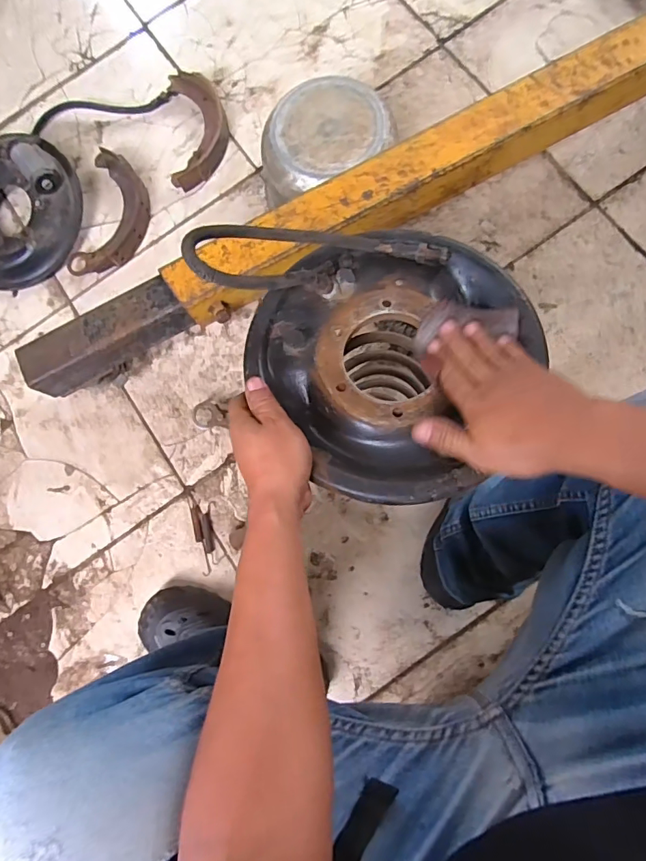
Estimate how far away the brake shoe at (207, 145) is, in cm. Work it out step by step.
Opposite edges: (186, 72), (187, 192)
True span across the line of sight ≈ 21.5 cm
Span in pixels = √((187 − 186)² + (192 − 72)²) = 120 px
Focal length ≈ 470 px
Distance from the camera = focal length × true span ÷ span in pixels = 470 × 21.5 ÷ 120 = 84.2 cm
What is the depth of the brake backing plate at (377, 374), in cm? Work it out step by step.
Opposite edges: (242, 363), (549, 363)
True span across the line of sight ≈ 28.4 cm
Span in pixels = 549 − 242 = 307 px
Distance from the camera = focal length × true span ÷ span in pixels = 470 × 28.4 ÷ 307 = 43.5 cm
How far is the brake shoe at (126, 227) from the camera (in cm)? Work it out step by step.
Opposite edges: (109, 150), (75, 276)
True span across the line of sight ≈ 23.1 cm
Span in pixels = √((109 − 75)² + (276 − 150)²) = 131 px
Distance from the camera = focal length × true span ÷ span in pixels = 470 × 23.1 ÷ 131 = 82.9 cm
